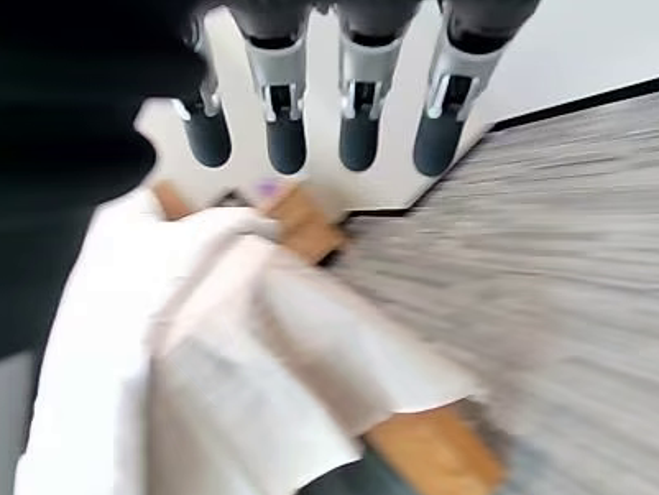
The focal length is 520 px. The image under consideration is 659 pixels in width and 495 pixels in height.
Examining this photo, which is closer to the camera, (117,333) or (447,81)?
(447,81)

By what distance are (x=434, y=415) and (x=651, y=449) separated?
0.945ft

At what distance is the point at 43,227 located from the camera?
61mm

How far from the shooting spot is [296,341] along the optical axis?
0.717 meters

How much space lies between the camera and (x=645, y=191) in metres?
1.178

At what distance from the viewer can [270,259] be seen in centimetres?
74.1

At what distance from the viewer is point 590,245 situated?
1.156m

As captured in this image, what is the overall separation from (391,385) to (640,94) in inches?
50.87

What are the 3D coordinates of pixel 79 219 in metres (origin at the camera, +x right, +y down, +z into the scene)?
(-0.032, -0.004, 0.064)

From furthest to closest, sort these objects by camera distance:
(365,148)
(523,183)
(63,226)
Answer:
(523,183) → (365,148) → (63,226)

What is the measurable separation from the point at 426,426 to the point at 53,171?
797mm

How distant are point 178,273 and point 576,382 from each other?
686mm

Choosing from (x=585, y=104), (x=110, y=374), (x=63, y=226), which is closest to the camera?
(x=63, y=226)

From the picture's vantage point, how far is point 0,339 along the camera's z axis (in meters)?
0.064

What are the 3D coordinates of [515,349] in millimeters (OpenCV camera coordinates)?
(367, 203, 1057)

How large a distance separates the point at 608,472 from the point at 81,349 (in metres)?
0.749

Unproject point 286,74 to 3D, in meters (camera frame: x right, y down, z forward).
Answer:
(-0.012, -0.049, 0.147)

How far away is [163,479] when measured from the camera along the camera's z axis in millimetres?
667

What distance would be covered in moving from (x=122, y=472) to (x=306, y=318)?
11.61 inches

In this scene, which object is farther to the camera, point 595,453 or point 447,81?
point 595,453

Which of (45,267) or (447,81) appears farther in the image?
(447,81)

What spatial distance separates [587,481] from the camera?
0.759 m

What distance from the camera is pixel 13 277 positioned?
0.062 metres
